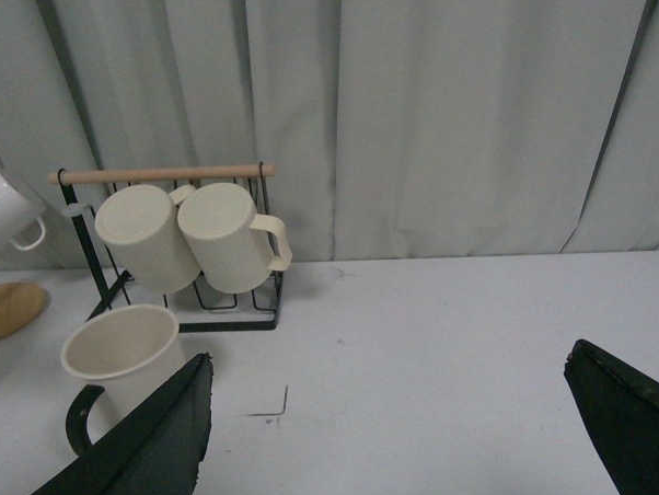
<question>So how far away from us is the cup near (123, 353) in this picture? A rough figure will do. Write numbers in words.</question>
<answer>forty-two centimetres</answer>
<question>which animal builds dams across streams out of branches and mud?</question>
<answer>beavers build dams out of branches and mud.</answer>
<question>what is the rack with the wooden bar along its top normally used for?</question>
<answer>holding or drying mugs</answer>
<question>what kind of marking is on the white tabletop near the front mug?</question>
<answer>a thin dark l-shaped corner mark</answer>
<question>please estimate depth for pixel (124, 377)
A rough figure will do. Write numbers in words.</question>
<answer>thirty-four centimetres</answer>
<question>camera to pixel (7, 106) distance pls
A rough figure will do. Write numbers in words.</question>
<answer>forty-nine centimetres</answer>
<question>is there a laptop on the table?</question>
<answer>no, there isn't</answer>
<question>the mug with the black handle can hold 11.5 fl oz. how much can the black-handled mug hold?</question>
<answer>it can hold 11.5 fl oz.</answer>
